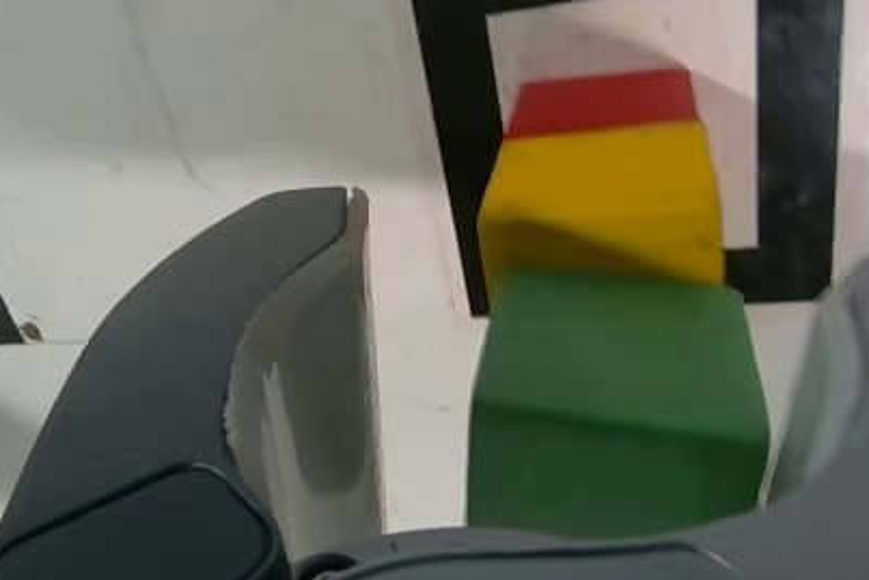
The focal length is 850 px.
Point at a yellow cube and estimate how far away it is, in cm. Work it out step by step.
Pixel: (615, 199)
Endpoints: (482, 210), (719, 201)
Span in pixels = √((719 - 482)² + (210 - 201)²) = 237 px
Real span ≈ 3.9 cm
Distance from the camera = focal length × real span / span in pixels = 850 × 3.9 / 237 = 14.0 cm
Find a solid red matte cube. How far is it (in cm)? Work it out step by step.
Pixel: (602, 102)
Endpoints: (514, 111), (692, 94)
Span in pixels = √((692 - 514)² + (111 - 94)²) = 179 px
Real span ≈ 3.9 cm
Distance from the camera = focal length × real span / span in pixels = 850 × 3.9 / 179 = 18.5 cm
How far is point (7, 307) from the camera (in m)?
0.30
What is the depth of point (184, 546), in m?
0.07
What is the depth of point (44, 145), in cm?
26.4
